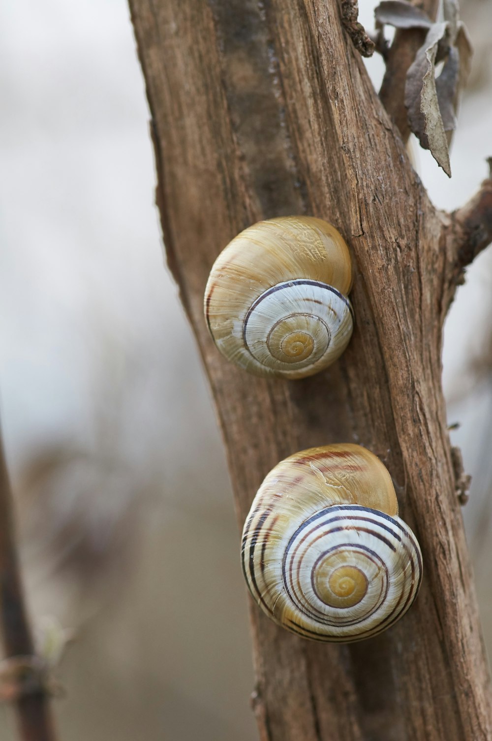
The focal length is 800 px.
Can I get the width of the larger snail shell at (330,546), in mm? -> Approx. 21 millimetres.
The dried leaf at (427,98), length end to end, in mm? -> Approx. 16 millimetres.
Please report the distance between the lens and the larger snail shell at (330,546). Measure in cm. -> Approx. 8.7 centimetres.
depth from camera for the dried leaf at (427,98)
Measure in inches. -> Approx. 3.4 inches.
